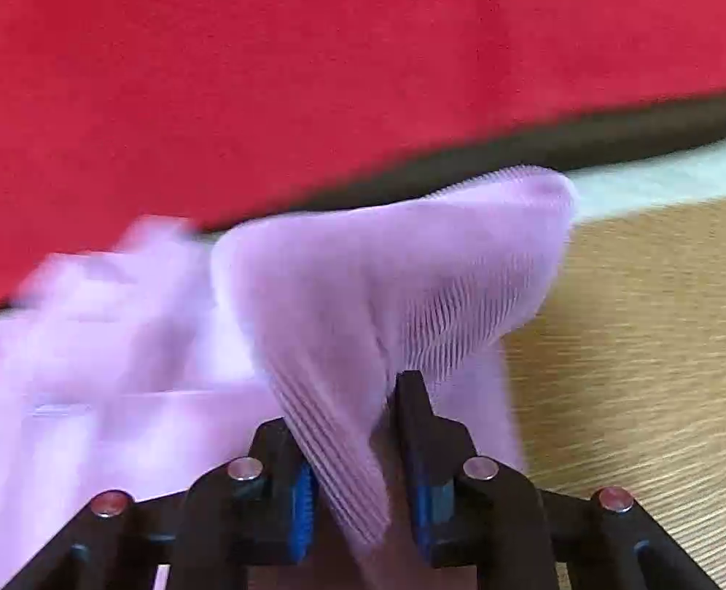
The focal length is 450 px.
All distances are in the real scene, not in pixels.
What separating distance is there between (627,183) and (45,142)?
1.373 feet

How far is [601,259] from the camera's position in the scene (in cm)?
17.1

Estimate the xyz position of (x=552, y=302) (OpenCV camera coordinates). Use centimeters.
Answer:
(7.4, 0.4, 16.4)

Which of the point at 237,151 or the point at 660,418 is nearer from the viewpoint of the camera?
the point at 660,418

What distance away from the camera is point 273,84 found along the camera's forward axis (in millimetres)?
266

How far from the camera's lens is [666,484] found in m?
0.110

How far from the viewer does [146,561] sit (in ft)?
0.212

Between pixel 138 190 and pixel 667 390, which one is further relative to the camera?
pixel 138 190

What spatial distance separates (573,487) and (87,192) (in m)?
0.378

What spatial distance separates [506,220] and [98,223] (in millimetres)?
326

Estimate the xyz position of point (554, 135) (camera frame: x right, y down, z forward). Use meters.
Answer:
(0.113, -0.092, 0.233)

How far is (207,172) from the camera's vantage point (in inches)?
11.64

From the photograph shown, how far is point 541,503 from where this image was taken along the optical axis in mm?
69

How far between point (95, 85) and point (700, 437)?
411mm

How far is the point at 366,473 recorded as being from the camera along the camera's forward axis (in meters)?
0.095

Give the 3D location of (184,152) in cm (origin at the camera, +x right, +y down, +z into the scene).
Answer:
(-12.9, -10.1, 29.2)

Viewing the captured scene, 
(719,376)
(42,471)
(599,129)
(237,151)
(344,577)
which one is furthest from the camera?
(237,151)

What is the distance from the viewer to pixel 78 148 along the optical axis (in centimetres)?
29.4

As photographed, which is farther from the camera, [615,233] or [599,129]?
[599,129]

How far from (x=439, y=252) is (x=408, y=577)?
3.61 inches

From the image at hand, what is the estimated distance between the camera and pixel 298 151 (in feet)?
0.922

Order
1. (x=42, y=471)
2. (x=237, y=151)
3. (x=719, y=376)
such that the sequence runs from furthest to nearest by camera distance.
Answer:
(x=237, y=151)
(x=42, y=471)
(x=719, y=376)

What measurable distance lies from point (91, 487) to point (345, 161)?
9.29 inches
